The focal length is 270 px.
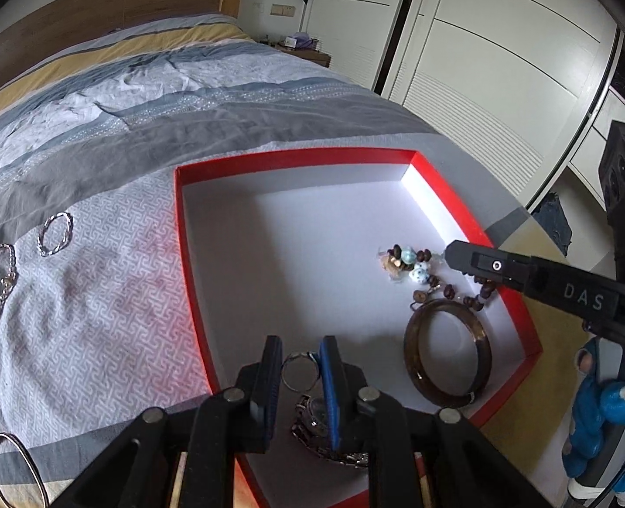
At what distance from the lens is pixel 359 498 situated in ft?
0.257

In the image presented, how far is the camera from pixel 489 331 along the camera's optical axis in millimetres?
171

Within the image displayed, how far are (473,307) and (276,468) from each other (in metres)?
0.173

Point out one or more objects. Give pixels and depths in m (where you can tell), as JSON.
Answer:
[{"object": "large thin hoop", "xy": [18, 477]}, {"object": "red box", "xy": [471, 224], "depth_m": 0.187}, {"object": "silver ring", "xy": [301, 370]}, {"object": "brown bangle", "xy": [447, 351]}, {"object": "metal watch", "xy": [319, 429], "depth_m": 0.107}, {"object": "twisted silver bracelet", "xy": [56, 234]}]

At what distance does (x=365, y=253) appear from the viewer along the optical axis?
0.189 m

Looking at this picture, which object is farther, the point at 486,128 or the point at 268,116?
the point at 486,128

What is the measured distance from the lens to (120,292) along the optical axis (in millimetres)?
132

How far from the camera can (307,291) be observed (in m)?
0.161

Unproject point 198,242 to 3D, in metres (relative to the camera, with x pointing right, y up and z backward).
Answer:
(-0.074, 0.008, -0.164)

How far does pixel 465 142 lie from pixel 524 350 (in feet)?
3.461

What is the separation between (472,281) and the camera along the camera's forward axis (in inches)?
7.58

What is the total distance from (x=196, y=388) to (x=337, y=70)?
170.5 centimetres

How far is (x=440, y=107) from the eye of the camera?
949 millimetres

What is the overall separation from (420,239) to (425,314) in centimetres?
7.3

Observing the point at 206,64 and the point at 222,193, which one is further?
the point at 206,64

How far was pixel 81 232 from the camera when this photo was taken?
149 millimetres

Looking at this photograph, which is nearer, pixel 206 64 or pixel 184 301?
pixel 184 301

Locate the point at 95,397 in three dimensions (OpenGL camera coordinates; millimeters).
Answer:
(-115, -74, -91)
